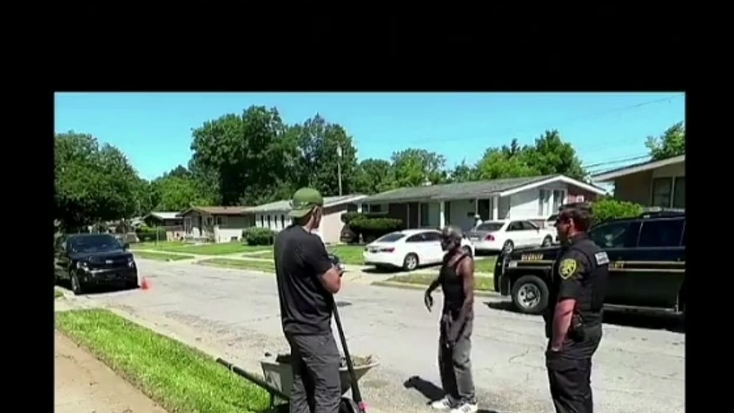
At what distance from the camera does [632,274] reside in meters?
9.02

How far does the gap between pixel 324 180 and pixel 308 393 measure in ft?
215

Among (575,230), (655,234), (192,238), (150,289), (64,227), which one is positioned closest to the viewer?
(575,230)

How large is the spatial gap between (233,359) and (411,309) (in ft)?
14.9

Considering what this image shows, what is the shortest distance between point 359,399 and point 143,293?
1200cm

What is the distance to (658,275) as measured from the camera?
8754mm

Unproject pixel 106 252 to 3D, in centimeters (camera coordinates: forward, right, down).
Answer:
(1567, -641, 113)

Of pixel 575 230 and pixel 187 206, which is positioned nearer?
pixel 575 230

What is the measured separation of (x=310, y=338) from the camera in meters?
3.90

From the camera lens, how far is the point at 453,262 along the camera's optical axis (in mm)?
5339

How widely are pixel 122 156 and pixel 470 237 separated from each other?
55725mm

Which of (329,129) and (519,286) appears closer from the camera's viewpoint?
(519,286)

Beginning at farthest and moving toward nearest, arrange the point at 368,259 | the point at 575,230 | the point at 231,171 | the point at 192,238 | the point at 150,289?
the point at 231,171
the point at 192,238
the point at 368,259
the point at 150,289
the point at 575,230

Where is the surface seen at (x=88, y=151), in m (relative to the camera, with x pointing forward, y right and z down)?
(62.23, -27.17, -5.36)

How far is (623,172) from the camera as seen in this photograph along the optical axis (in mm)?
21031

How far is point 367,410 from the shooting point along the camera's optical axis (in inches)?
209

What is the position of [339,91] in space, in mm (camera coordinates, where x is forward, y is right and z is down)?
(1854, -81, -334)

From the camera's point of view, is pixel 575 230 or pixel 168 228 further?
pixel 168 228

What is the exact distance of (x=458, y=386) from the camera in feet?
17.3

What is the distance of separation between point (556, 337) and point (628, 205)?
18.6m

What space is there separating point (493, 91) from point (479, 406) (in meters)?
4.19

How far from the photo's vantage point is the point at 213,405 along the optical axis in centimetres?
505

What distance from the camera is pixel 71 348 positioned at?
24.1 feet
